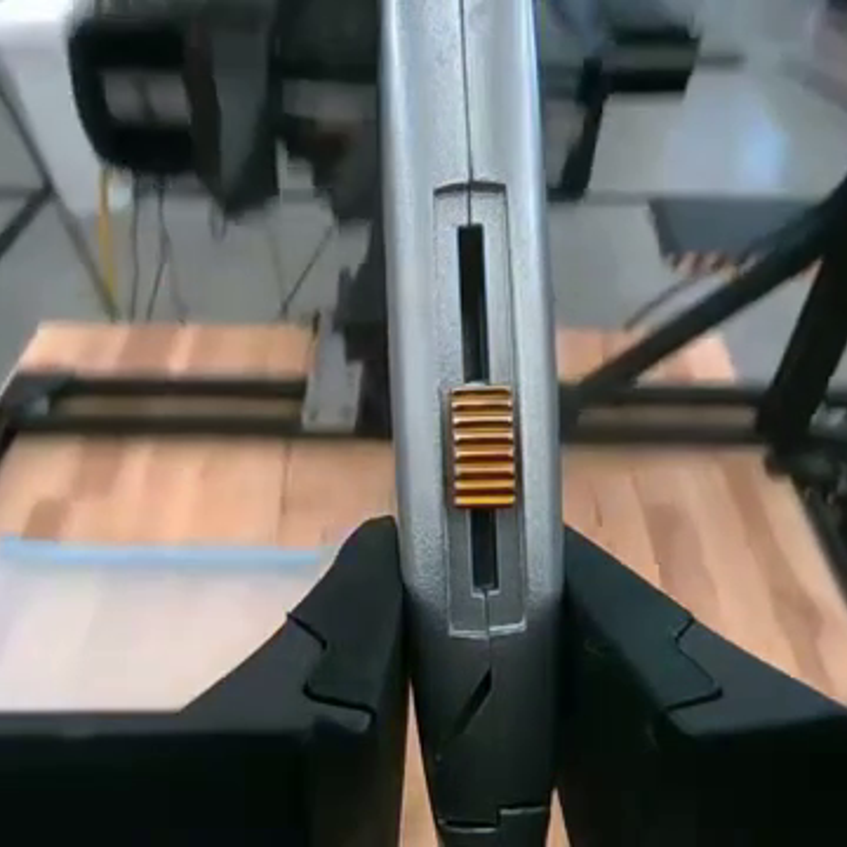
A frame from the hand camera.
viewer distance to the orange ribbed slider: 8 cm.
